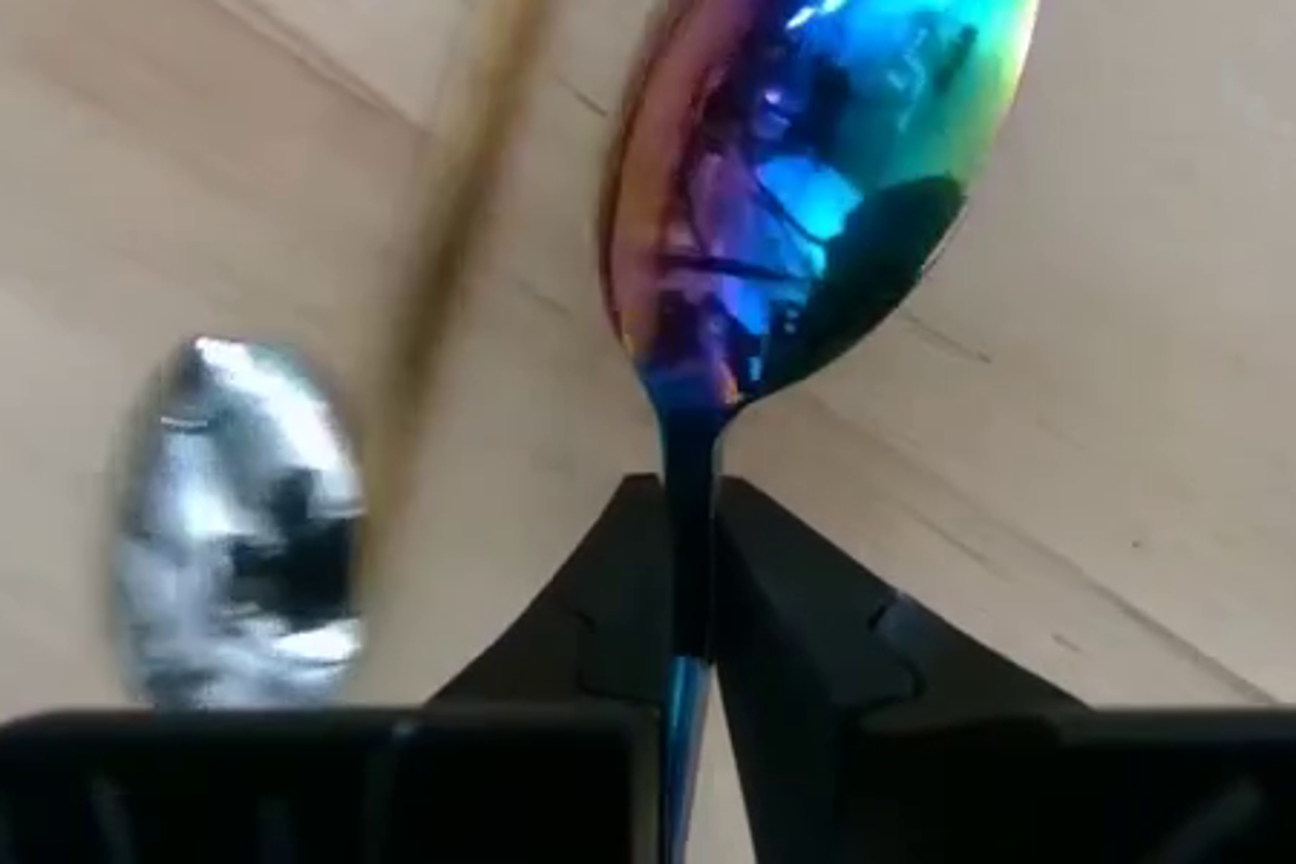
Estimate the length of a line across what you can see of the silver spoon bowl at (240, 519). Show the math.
Actual size ≈ 3.5 cm
Opposite edges: (116, 522), (361, 522)
Apparent size = 361 − 116 = 245 px
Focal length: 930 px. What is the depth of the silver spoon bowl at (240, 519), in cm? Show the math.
Depth = focal length × actual size ÷ apparent size = 930 × 3.5 ÷ 245 = 13.3 cm
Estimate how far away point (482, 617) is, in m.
0.13
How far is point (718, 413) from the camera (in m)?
0.10
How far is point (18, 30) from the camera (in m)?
0.12
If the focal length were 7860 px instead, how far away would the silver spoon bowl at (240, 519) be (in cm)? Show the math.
Depth = focal length × actual size ÷ apparent size = 7860 × 3.5 ÷ 245 = 112.3 cm
